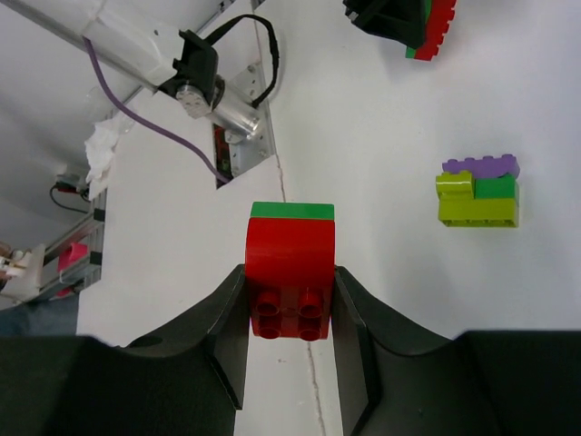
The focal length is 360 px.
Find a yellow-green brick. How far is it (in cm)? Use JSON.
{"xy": [485, 213], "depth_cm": 31.4}
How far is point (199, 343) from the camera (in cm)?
7.2
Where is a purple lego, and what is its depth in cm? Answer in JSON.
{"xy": [488, 167], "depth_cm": 32.2}
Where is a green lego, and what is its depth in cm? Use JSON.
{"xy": [297, 211], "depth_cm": 13.6}
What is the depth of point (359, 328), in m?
0.08
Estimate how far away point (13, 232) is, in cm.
145.9
